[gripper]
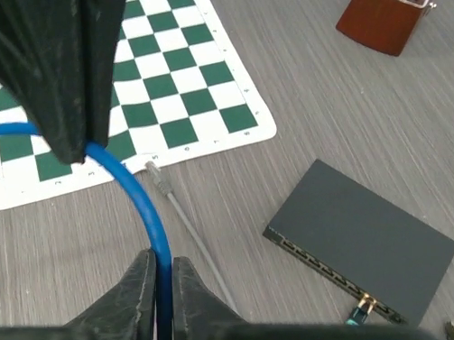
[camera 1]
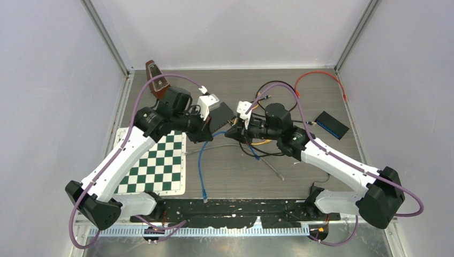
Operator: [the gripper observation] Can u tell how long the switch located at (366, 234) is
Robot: ~158 mm
